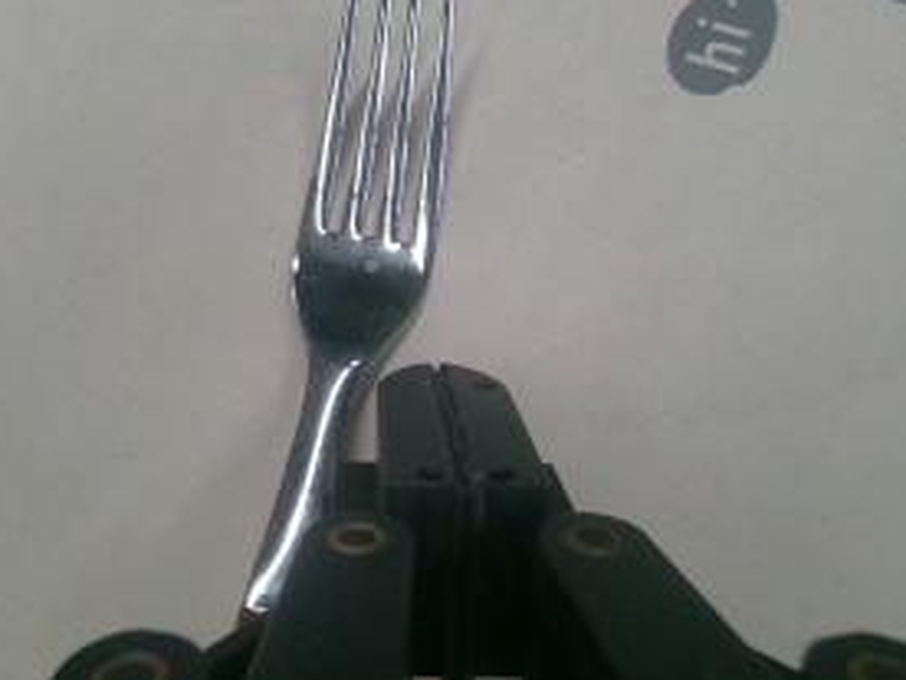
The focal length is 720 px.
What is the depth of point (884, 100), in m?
0.131
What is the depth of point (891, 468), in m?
0.114
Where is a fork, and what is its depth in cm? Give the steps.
Pixel: (362, 264)
Edges: (293, 292), (409, 316)
Span in pixels = √((409 - 293)² + (316 - 292)²) = 118 px
Real span ≈ 2.1 cm
Distance = focal length × real span / span in pixels = 720 × 2.1 / 118 = 12.8 cm
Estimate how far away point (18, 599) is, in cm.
11.5
